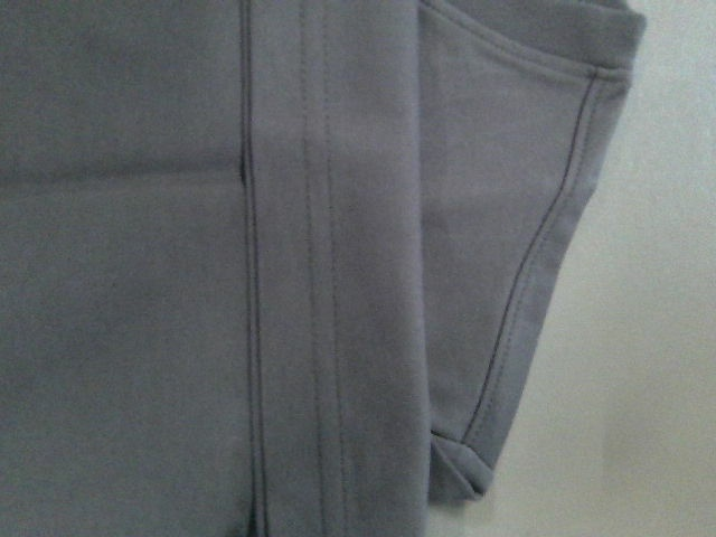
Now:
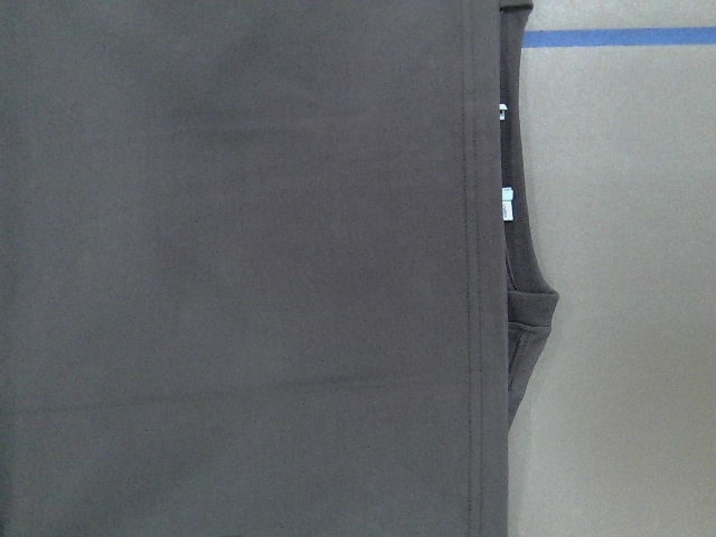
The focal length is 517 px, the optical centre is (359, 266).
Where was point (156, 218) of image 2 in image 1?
out of view
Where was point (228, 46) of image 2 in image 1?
out of view
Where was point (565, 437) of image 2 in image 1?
[644, 259]
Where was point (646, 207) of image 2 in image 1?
out of view
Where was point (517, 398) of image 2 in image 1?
[581, 195]
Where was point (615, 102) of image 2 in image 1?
out of view
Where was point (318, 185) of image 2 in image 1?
out of view
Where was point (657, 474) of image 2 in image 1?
out of view
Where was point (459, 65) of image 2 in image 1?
out of view
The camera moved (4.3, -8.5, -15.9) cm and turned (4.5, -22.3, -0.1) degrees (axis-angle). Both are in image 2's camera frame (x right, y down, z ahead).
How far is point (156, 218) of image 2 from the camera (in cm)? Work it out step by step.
In image 1: out of view, so can't triangulate
Depth ~ 32.1 cm
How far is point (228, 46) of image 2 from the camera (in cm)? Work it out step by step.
In image 1: out of view, so can't triangulate
Depth ~ 32.3 cm
